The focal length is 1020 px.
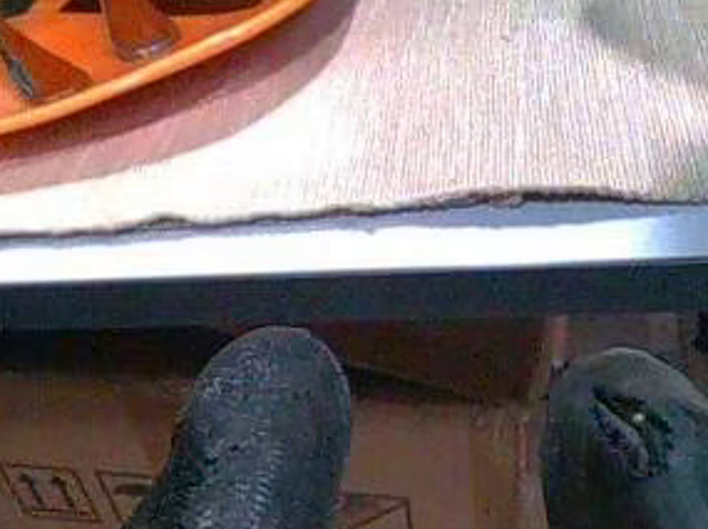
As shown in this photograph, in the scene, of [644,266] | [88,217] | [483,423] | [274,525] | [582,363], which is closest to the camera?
[274,525]

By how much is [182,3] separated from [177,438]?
0.25 m

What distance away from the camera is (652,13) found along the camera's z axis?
28.5 centimetres

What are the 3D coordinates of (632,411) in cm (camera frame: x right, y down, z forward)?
(2.2, 1.2, 7.9)

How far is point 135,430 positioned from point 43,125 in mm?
236

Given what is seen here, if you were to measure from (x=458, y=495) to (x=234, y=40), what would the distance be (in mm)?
277

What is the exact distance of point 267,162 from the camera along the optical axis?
10.30 inches

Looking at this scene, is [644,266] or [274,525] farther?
[644,266]

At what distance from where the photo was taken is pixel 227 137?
0.27m

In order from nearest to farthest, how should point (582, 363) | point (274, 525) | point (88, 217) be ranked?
point (274, 525), point (582, 363), point (88, 217)

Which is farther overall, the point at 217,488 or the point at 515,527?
the point at 515,527

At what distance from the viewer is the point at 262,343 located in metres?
0.09

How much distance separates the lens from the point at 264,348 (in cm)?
9.2

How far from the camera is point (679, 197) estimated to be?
0.749ft

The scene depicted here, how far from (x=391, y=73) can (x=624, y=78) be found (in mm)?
63

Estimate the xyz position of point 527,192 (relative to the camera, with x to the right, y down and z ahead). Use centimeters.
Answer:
(4.0, -1.6, 23.6)

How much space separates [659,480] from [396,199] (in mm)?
173

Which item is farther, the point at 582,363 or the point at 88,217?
the point at 88,217

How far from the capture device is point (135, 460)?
0.50m

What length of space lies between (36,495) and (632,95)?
416mm

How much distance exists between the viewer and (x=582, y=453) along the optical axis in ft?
0.27

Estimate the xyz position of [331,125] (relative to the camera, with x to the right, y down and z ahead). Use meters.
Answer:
(-0.006, -0.036, 0.269)

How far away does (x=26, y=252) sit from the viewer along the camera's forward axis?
252mm
